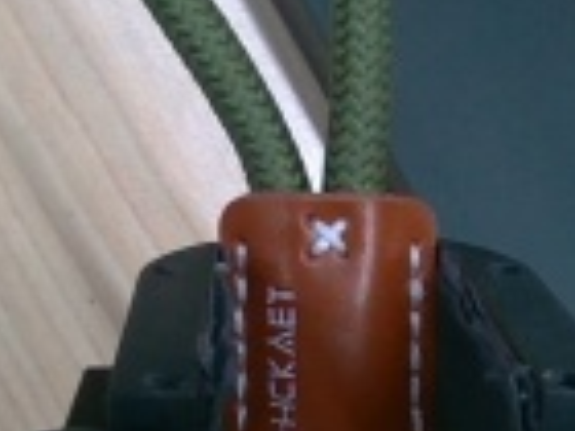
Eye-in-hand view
Which object lies further away from the lens, point (244,80) or point (572,400)? Answer in a sentence.
Answer: Comparing point (244,80) with point (572,400), the object at greater depth is point (244,80).
How far is it from point (166,240) over to point (112,149)? No need to be exact. Answer in a sentence.
Answer: The straight-line distance between point (166,240) and point (112,149) is 1 inch.
Guess how far point (112,149) is from the lens. No need to be exact. Answer in a sentence.
Answer: From where the picture was taken, point (112,149) is about 9 inches away.
Say whether point (55,125) is located less than 4 inches from the camera that shot this.
Answer: No
What is the depth value of point (30,199)? No need to be exact. Answer in a sentence.
Answer: As far as I can tell, point (30,199) is 9 inches from the camera.
Which one's nearer, point (236,309) or point (166,240)? Answer in a sentence.
Answer: Comparing how far point (236,309) and point (166,240) are from the camera, the nearer is point (236,309).
